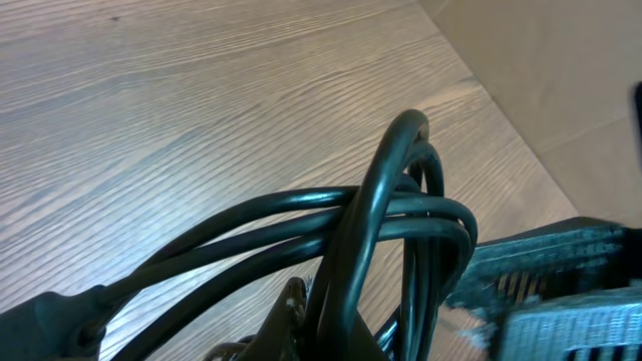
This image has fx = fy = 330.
distant one of the point at (572, 100), the point at (272, 80) = point at (572, 100)
nearer the camera, the point at (295, 163) or the point at (491, 264) = point at (491, 264)
measured distance the point at (215, 17) to the point at (295, 163) (mm) = 261
depth of the point at (215, 17) (mm) = 494
